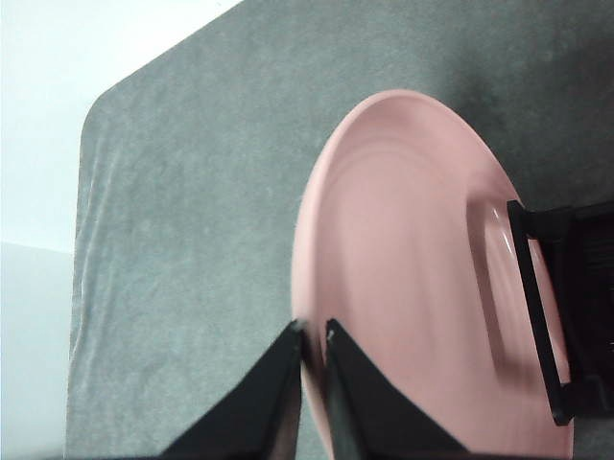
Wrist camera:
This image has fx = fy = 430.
Query: How much is the distance from the spot at (259, 98) to the spot at (85, 174)? I need it in cm.
Result: approx. 31.8 cm
Query: So how far away from us is the spot at (259, 98) in this picture? I need it in cm.
Result: approx. 45.3 cm
Query: Guess how far the spot at (85, 174) is from the lens. I need it in cm.
Result: approx. 61.8 cm
Query: Distance of the spot at (507, 294) from the lens? I need it in cm.
Result: approx. 24.2 cm
Query: is the spot at (373, 150) closer than 13 cm to the camera
Write 1 for yes and 0 for no.
Result: 0
Query: Camera distance of the spot at (448, 171)? I need it in cm.
Result: approx. 22.3 cm
Query: What is the distance between the camera and the spot at (400, 247)? I need it in cm.
Result: approx. 17.4 cm
Query: Tell me the distance between the camera and the spot at (343, 126). I need it in cm.
Result: approx. 15.0 cm
